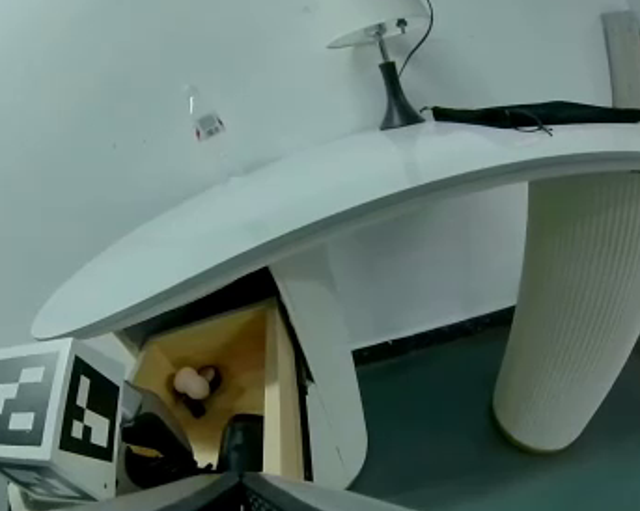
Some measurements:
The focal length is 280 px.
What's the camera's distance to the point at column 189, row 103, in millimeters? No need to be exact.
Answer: 560 mm
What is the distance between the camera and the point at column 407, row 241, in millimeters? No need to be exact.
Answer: 864 mm
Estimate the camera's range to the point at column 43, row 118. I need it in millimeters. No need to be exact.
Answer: 549 mm
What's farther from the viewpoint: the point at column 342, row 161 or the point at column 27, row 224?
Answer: The point at column 27, row 224
